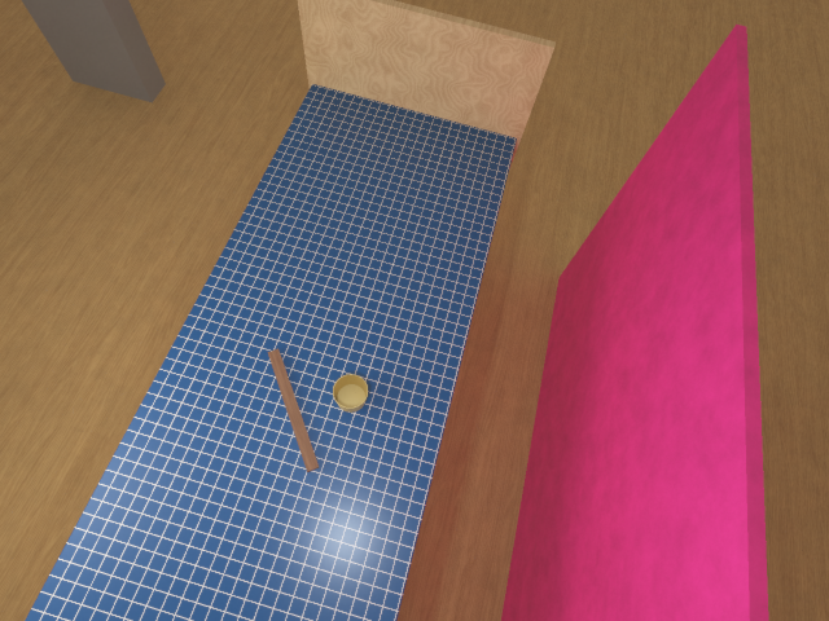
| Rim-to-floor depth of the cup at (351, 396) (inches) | 1.8 inches |
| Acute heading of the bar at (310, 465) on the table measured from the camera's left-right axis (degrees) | 66 deg |
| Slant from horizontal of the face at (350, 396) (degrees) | 0 deg |
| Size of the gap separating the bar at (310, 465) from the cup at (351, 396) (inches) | 2.7 inches |
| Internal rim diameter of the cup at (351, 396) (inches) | 2.5 inches |
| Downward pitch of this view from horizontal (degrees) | 64 deg |
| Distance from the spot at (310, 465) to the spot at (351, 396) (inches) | 5.8 inches |
